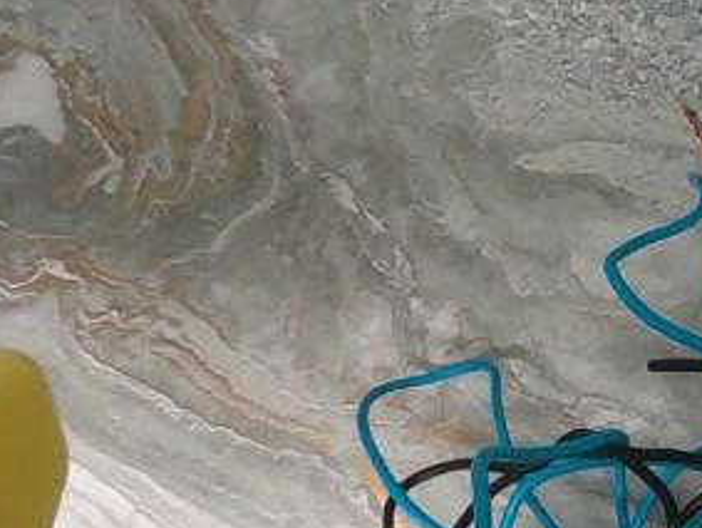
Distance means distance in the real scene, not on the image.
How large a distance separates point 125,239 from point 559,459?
9.9 cm

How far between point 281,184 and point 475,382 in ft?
0.17

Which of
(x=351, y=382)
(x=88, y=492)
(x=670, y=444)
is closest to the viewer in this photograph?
(x=670, y=444)

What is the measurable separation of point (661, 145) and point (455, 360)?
0.05 meters

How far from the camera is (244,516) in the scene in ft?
0.62

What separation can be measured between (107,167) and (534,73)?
91mm

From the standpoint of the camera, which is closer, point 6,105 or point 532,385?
point 532,385

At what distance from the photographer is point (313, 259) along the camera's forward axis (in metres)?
0.18

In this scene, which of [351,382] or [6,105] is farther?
[6,105]

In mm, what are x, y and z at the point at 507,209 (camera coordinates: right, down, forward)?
(28, -10, 170)

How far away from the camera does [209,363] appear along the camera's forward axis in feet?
0.64

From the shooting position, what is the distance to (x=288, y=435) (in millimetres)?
186

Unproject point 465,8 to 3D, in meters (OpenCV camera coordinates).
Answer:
(0.021, -0.046, 0.174)

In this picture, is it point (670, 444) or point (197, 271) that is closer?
point (670, 444)

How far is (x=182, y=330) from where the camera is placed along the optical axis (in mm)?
197

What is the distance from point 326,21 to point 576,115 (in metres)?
0.05

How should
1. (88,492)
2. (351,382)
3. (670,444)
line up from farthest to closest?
(88,492)
(351,382)
(670,444)

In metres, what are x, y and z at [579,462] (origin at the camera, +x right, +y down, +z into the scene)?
(0.038, 0.033, 0.156)

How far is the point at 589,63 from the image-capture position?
0.16 meters

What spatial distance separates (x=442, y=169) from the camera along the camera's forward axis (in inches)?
6.89

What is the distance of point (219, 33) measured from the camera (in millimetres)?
196

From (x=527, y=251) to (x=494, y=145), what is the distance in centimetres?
2.0

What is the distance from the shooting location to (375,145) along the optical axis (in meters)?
0.18
